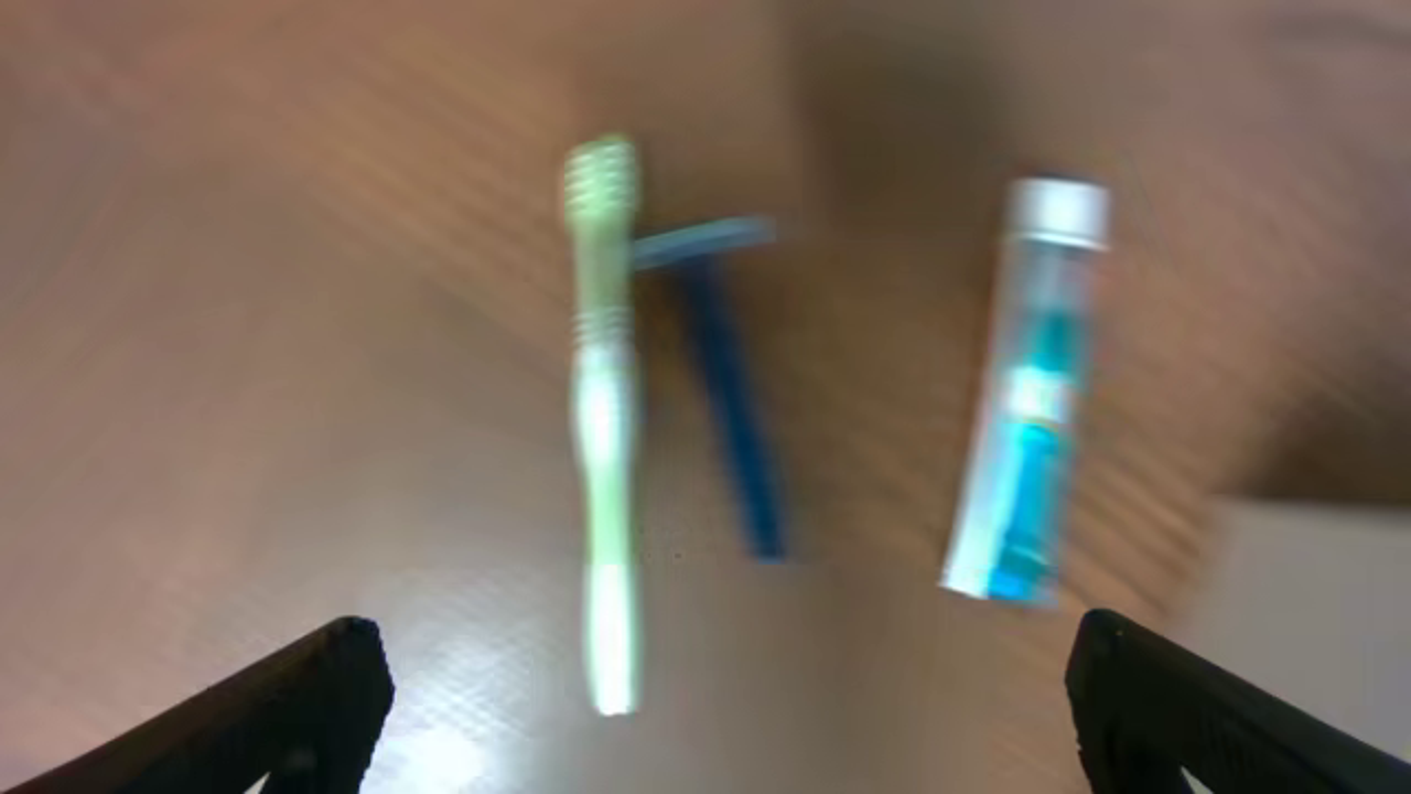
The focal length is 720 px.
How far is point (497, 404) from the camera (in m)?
0.24
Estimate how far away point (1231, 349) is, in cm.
27.0
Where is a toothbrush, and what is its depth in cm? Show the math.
Pixel: (600, 175)
Opposite edges: (600, 140), (603, 713)
Apparent size = √((603 - 600)² + (713 - 140)²) = 573 px
Real size ≈ 19.6 cm
Depth = focal length · real size / apparent size = 720 · 19.6 / 573 = 24.6 cm
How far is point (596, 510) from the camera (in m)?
0.24
